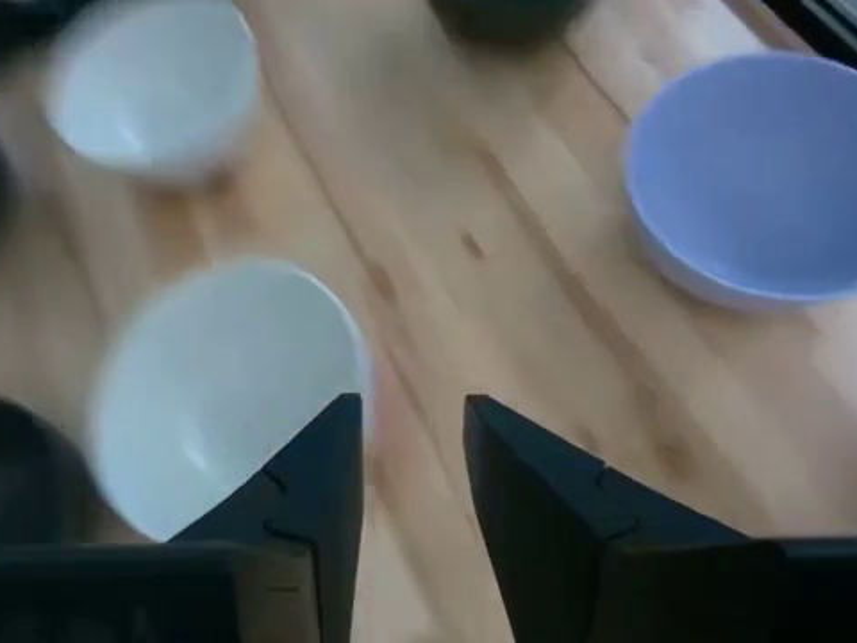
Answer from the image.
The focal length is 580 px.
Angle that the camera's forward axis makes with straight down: 21 deg
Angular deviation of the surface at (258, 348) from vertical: 46 deg
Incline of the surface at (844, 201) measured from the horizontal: 58 deg
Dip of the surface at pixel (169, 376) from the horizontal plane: 56 deg
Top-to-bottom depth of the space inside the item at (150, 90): 7 cm
